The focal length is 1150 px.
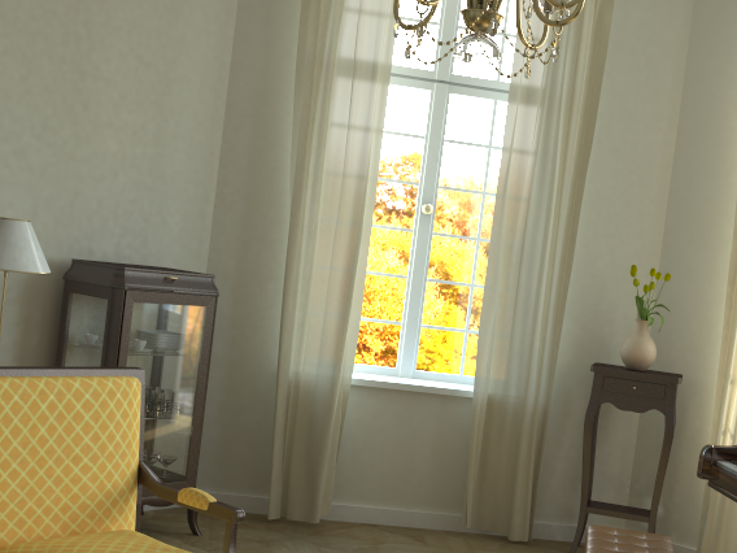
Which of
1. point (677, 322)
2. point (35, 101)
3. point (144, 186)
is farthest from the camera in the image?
point (677, 322)

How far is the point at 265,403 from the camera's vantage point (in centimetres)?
681

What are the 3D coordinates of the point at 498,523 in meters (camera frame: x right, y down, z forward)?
(0.78, 1.48, 6.79)

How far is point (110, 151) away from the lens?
6215 millimetres

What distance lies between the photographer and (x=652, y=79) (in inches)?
271

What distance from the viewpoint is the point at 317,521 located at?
21.5 feet

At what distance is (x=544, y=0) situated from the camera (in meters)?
3.26

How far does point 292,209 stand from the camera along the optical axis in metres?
6.57

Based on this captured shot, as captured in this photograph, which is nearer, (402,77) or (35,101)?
(35,101)

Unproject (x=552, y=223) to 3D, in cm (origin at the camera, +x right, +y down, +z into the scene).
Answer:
(107, -31, 668)

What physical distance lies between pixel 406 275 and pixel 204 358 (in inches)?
61.9

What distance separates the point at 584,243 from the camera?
689 cm

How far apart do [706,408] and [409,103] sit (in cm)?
258

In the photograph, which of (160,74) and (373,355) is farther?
(373,355)

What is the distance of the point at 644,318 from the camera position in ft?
21.5

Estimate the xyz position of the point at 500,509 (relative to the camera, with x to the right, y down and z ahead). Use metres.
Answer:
(0.78, 1.39, 6.78)

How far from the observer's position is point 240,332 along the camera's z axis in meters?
6.79

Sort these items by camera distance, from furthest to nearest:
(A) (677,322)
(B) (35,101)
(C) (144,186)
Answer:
(A) (677,322) > (C) (144,186) > (B) (35,101)

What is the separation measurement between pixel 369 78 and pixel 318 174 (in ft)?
2.02

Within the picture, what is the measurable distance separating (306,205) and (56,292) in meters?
1.46

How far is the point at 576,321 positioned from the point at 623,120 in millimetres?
1250

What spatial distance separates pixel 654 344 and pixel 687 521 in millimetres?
1096
